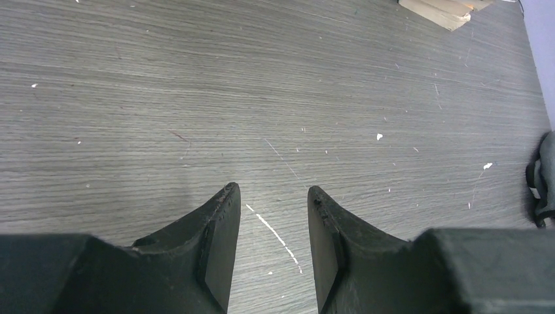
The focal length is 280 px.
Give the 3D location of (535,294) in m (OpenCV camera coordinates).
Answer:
(0.028, 0.015, 0.030)

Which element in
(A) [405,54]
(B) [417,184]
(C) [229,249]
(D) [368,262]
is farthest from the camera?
(A) [405,54]

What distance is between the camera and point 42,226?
0.172 meters

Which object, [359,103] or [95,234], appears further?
[359,103]

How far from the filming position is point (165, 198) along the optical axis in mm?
209

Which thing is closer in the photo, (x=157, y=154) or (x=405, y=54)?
(x=157, y=154)

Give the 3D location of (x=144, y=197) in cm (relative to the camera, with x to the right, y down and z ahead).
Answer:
(-9.5, 2.7, 20.2)

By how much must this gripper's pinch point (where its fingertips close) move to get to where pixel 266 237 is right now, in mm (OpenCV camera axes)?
(-7, 49, 91)

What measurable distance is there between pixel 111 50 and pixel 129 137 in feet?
0.224

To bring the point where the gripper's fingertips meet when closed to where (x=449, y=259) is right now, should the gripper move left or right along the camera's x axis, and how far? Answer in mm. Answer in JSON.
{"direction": "right", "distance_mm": 23}

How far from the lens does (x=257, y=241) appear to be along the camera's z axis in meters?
0.236

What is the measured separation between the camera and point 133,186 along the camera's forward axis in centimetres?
20.0

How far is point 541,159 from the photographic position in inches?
19.55

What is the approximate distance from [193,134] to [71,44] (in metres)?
0.104

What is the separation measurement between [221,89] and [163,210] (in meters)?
0.111

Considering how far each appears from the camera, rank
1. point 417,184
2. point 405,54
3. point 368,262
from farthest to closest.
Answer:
point 405,54, point 417,184, point 368,262

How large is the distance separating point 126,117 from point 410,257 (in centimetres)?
21.5

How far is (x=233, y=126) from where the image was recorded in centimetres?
24.5

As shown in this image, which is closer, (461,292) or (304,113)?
(461,292)

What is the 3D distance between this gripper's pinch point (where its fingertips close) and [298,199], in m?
0.117

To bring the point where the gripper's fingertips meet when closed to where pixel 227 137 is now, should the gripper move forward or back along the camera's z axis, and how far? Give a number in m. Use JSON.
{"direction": "forward", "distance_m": 0.091}

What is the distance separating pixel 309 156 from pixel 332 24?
16.5 cm

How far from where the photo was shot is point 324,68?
309mm

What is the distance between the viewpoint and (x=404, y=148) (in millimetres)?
347

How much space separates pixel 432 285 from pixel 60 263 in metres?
0.045

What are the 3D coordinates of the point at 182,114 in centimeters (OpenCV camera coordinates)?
(-7.6, -3.6, 22.6)

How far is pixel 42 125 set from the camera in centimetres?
18.1
